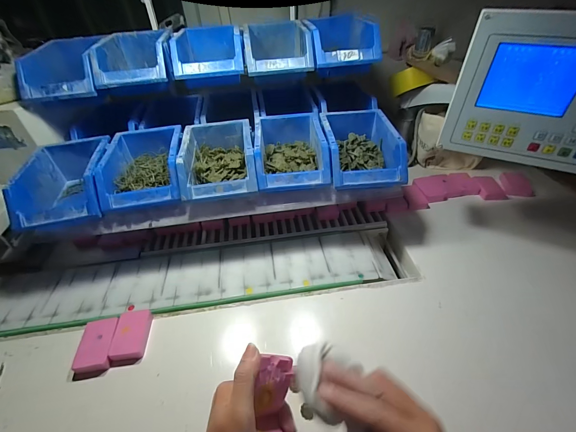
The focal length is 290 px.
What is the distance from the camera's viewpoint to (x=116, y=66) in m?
0.562

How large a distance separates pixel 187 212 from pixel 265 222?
0.178 metres

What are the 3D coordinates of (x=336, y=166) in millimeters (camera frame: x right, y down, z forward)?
(80, -81, 470)

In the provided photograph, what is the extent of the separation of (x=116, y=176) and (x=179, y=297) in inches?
9.13

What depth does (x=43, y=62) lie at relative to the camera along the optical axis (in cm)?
53.2

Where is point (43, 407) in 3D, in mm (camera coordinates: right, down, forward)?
(-311, 245, 365)

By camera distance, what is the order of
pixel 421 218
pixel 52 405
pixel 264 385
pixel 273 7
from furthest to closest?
1. pixel 273 7
2. pixel 421 218
3. pixel 52 405
4. pixel 264 385

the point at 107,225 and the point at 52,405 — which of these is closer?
the point at 52,405

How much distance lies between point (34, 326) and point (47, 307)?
3.1 centimetres

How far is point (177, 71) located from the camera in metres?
0.505

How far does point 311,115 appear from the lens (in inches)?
22.54

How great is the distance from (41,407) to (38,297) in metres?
0.192

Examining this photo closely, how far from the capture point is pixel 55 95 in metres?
0.491

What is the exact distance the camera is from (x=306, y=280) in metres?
0.487

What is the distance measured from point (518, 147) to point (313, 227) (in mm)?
360

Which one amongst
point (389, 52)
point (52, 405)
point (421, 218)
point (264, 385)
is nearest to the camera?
point (264, 385)

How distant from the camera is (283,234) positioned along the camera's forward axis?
1.924 ft

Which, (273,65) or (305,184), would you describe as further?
(273,65)

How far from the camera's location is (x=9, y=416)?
366 mm

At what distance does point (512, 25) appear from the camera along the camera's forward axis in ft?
1.183

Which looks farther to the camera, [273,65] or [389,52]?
[389,52]

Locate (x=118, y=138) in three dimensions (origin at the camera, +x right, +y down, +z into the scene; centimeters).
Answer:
(-31.5, -14.4, 53.1)

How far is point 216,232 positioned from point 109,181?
0.215 m
